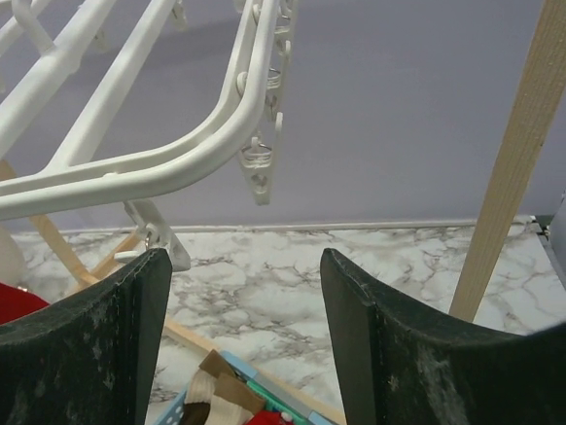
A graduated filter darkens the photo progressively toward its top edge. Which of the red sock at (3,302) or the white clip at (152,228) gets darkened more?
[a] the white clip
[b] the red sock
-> a
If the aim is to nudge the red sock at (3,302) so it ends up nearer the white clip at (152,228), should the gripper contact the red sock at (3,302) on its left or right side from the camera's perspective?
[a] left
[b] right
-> a
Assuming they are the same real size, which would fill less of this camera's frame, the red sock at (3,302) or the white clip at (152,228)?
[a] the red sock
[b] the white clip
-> a
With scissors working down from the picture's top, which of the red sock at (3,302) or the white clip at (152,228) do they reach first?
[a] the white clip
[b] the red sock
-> a
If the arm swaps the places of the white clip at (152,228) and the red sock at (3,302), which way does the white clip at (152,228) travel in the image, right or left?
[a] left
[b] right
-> a
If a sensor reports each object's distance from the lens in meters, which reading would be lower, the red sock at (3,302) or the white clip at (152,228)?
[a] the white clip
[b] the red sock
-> a
